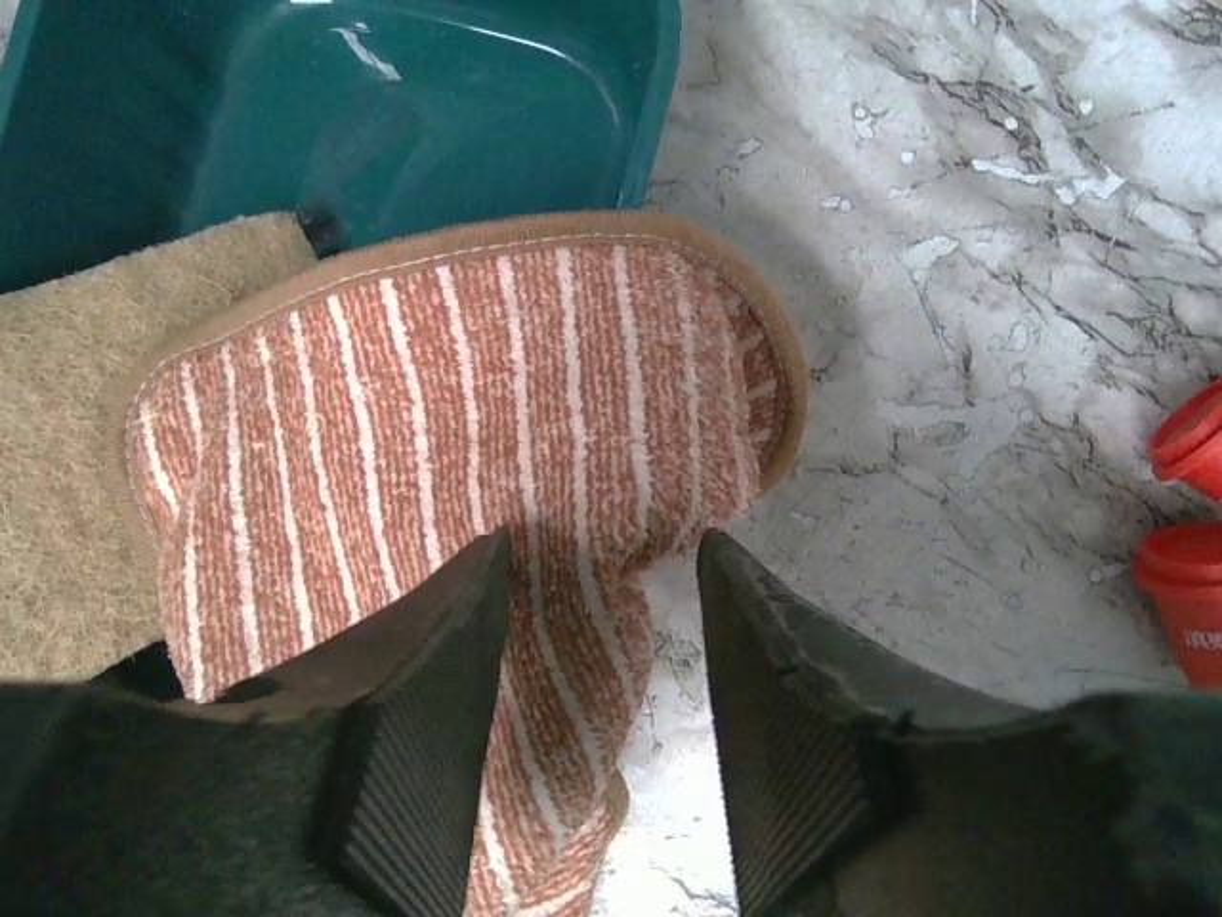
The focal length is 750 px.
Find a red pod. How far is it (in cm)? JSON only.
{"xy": [1177, 568], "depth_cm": 20.6}
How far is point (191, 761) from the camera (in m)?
0.044
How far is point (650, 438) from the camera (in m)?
0.154
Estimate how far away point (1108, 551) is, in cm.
23.2
